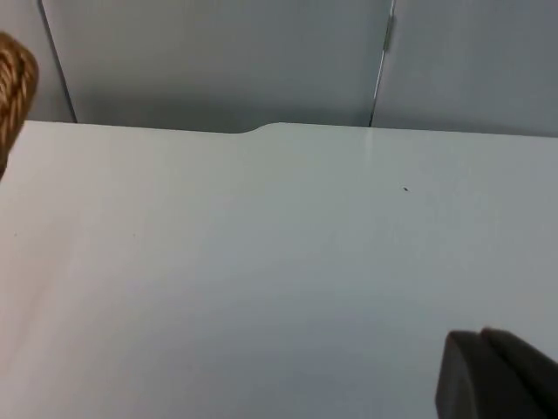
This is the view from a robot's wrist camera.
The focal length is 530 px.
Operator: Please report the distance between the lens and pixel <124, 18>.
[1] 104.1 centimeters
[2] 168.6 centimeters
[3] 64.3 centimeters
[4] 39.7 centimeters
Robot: 3
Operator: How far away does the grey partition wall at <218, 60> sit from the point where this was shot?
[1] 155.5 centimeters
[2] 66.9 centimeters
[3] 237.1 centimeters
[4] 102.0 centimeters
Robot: 2
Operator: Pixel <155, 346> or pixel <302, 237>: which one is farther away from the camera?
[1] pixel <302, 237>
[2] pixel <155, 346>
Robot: 1
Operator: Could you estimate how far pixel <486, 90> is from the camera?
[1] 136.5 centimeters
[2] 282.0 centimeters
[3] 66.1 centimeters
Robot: 3
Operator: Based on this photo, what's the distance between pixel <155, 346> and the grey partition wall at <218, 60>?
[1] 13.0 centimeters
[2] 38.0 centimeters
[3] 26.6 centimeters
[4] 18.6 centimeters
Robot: 2
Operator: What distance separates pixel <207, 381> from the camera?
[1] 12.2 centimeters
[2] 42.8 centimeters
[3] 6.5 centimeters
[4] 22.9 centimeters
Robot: 2
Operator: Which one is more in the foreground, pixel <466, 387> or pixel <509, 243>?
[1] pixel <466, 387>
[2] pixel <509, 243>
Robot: 1
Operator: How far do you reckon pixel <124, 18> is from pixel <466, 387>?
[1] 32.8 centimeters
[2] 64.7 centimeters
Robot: 2
